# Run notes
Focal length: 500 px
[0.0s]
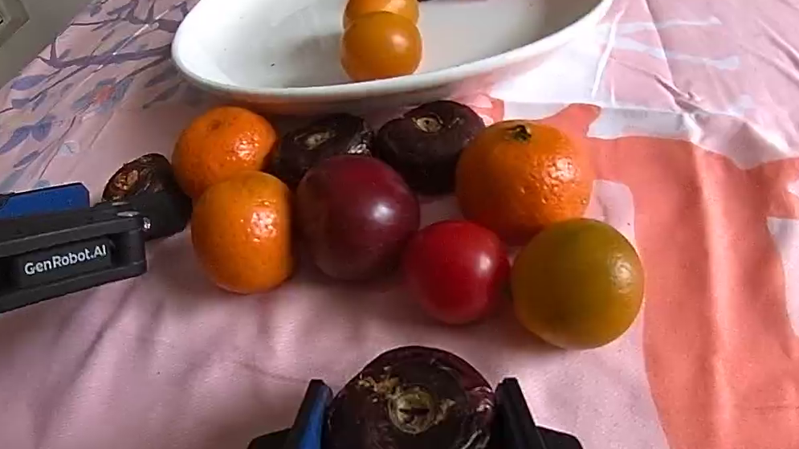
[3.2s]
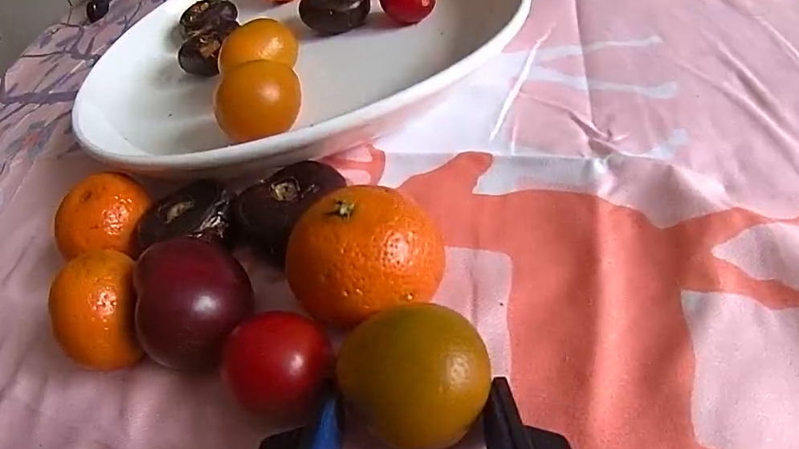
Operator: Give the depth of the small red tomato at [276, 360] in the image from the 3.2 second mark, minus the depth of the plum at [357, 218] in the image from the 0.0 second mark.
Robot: -2.8cm
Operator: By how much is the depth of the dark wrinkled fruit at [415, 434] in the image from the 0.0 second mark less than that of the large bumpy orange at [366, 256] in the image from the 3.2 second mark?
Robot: 2.0cm
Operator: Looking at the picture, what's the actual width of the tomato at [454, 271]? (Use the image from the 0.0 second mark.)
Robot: 2.9cm
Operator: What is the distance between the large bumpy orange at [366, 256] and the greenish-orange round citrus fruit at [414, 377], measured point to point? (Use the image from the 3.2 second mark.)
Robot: 3.5cm
